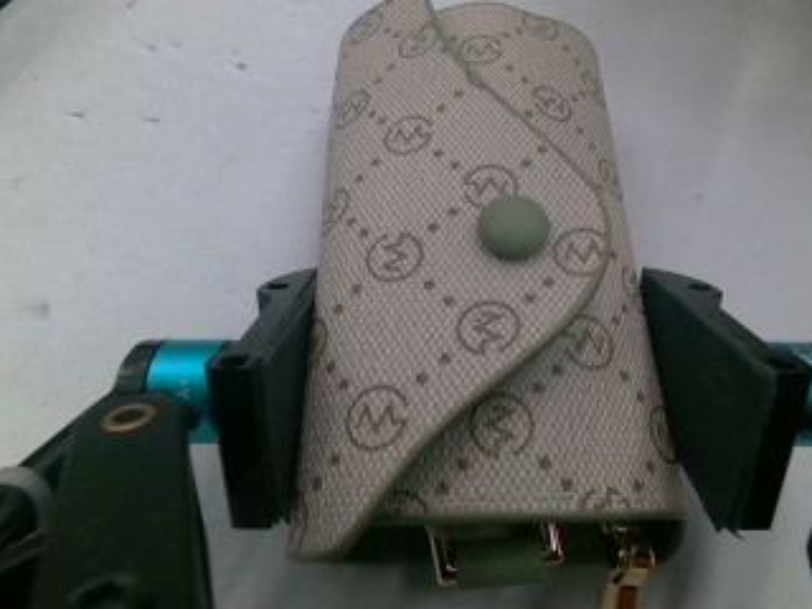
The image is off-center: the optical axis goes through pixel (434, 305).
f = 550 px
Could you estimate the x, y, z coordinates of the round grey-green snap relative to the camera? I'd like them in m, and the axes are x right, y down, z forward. (0.011, -0.011, 0.079)
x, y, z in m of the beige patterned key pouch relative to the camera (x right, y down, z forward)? (0.005, -0.002, 0.079)
